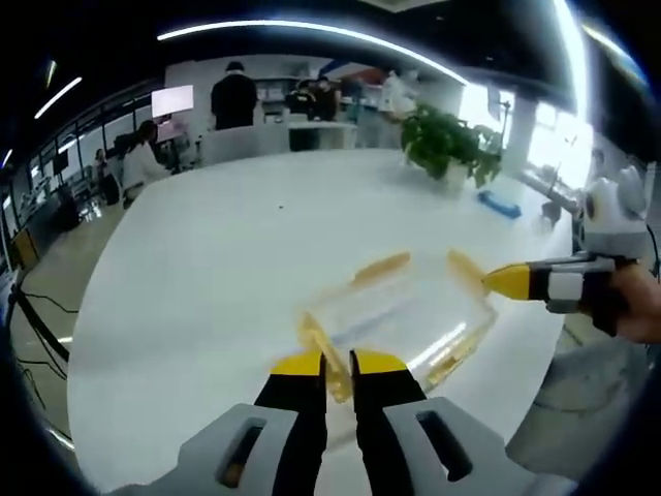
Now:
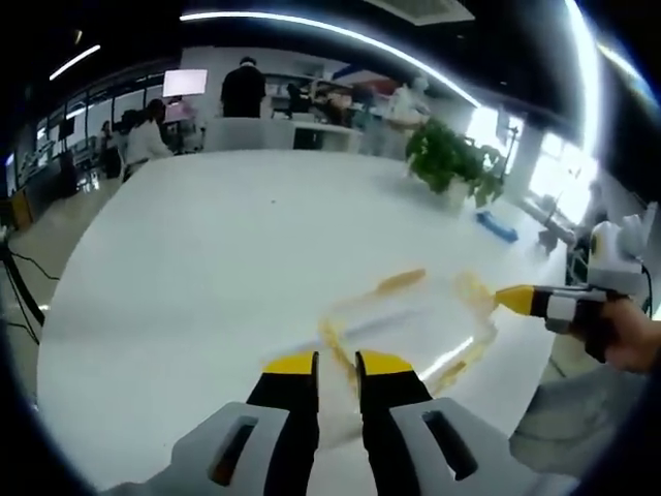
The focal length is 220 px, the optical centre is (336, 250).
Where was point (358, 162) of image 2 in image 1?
[355, 157]
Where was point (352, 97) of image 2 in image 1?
[342, 91]
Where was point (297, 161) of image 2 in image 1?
[294, 163]
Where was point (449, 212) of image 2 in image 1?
[449, 195]
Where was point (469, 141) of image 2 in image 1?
[462, 123]
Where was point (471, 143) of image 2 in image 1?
[464, 124]
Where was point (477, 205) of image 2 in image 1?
[477, 185]
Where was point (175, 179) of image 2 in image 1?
[176, 197]
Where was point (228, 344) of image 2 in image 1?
[247, 349]
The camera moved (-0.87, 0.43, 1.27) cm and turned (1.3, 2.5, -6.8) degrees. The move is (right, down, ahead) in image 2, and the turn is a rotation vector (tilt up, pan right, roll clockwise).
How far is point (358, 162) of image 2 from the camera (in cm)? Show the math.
In image 1: (355, 157)
Lens distortion: small
Without the rotation = (355, 157) rotated by (-1.3, -2.5, 6.8) degrees = (356, 165)
Disparity in y = 165 - 162 = 3 px, too small to triangulate
Depth by eye ~ 104.1 cm
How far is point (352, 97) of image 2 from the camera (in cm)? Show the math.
In image 1: (342, 91)
Lens distortion: too large to triangulate
Depth by eye ~ 390.4 cm
